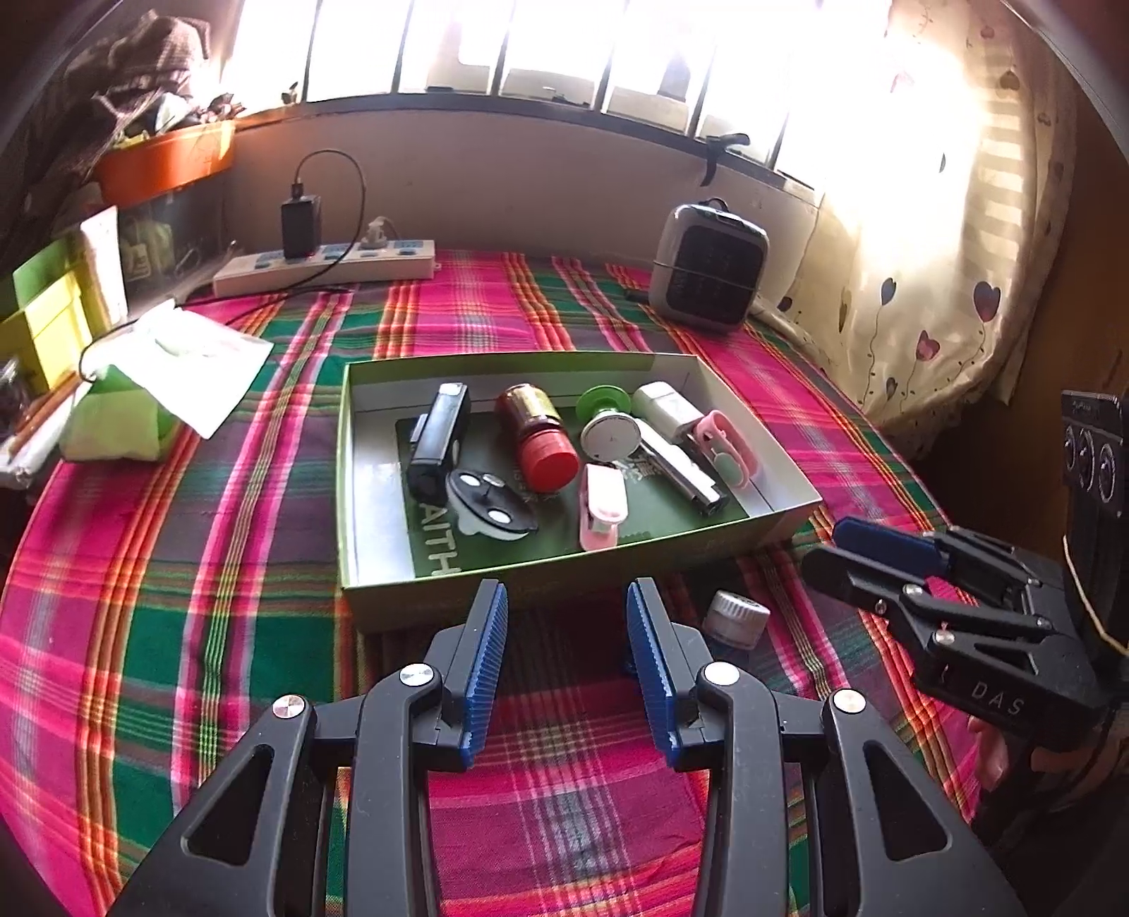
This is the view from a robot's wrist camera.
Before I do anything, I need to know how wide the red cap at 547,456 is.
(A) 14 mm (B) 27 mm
B
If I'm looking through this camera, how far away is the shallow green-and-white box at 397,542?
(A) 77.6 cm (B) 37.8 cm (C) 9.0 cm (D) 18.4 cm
D
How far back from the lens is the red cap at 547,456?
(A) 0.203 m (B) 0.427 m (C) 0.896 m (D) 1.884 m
A
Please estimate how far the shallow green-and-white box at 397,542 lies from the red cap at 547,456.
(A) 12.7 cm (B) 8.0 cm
B
